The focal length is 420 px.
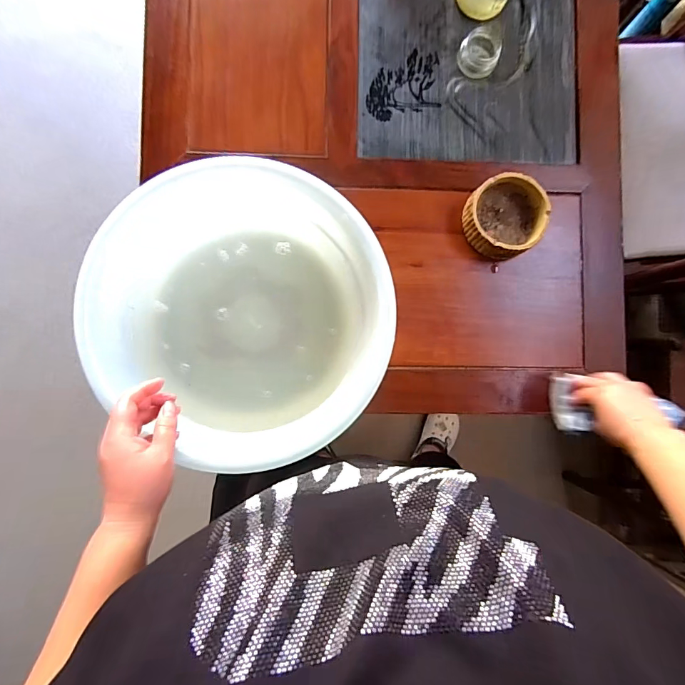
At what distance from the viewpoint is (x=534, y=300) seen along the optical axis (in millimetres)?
671

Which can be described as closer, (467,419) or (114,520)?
(114,520)

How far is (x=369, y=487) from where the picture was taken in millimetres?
291

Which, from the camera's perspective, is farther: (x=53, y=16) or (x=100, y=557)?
(x=53, y=16)

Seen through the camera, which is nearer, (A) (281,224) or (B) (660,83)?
(A) (281,224)

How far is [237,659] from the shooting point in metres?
0.210

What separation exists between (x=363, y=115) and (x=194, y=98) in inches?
10.50

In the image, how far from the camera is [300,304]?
599 millimetres

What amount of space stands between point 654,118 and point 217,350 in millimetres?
1056

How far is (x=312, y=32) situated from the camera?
0.667 metres

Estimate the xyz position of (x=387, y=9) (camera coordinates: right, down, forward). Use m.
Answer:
(0.075, -0.548, 0.686)

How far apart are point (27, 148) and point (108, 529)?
4.431 feet

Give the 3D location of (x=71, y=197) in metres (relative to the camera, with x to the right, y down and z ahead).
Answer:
(-0.868, -0.465, 1.335)

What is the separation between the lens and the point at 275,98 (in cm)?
66.0

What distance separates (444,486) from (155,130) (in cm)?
66.4

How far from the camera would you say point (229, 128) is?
0.654 m

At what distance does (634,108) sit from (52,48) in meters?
1.582

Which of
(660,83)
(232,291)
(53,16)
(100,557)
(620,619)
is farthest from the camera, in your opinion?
(53,16)

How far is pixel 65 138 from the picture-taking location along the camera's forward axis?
1.276 m

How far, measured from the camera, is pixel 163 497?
407 mm

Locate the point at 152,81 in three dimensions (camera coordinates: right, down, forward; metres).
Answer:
(-0.296, -0.406, 0.649)

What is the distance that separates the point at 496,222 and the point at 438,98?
0.746ft

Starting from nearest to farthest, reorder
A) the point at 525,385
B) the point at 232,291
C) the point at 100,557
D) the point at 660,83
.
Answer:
1. the point at 100,557
2. the point at 232,291
3. the point at 525,385
4. the point at 660,83
